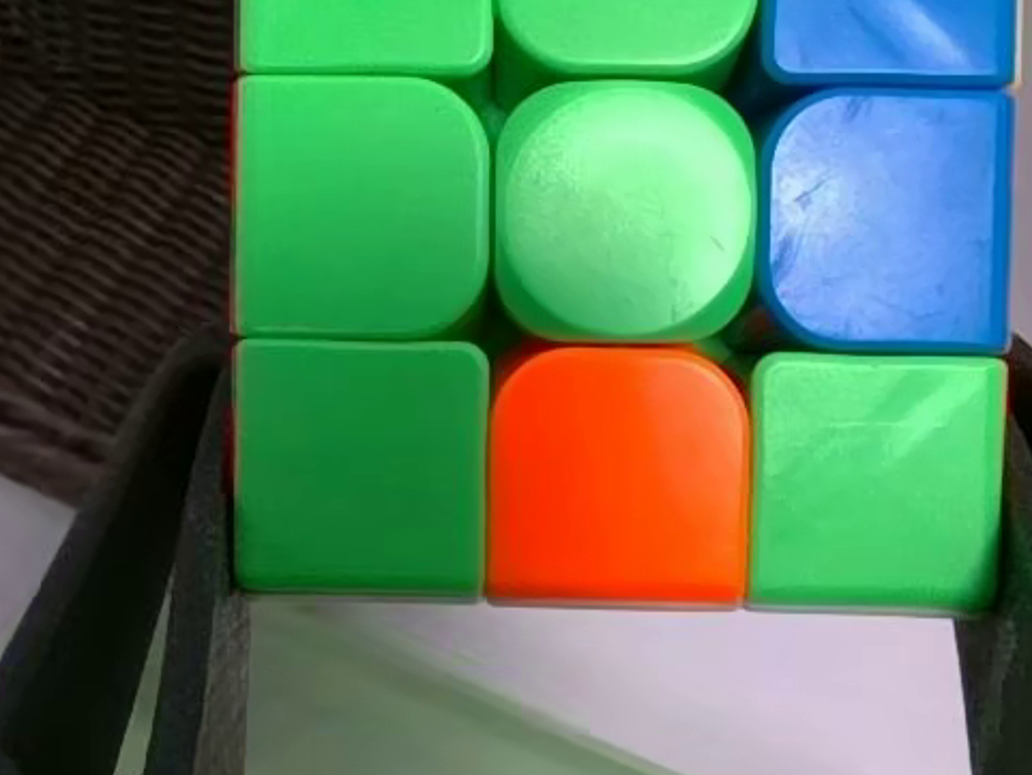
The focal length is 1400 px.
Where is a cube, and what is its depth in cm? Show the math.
Pixel: (876, 496)
Endpoints: (873, 609), (879, 356)
Span in pixels = √((879 − 873)² + (609 − 356)²) = 253 px
True span ≈ 2.0 cm
Depth = focal length × true span / span in pixels = 1400 × 2.0 / 253 = 11.1 cm
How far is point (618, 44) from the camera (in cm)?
10.8
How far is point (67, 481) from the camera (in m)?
0.284
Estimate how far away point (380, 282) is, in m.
0.109
